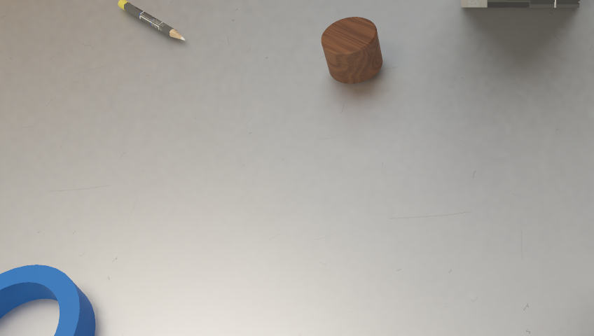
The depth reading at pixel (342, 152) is 539mm.
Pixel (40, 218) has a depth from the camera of 572mm.
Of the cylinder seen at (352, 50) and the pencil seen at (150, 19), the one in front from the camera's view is the cylinder.
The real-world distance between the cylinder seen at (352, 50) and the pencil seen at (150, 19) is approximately 248mm.
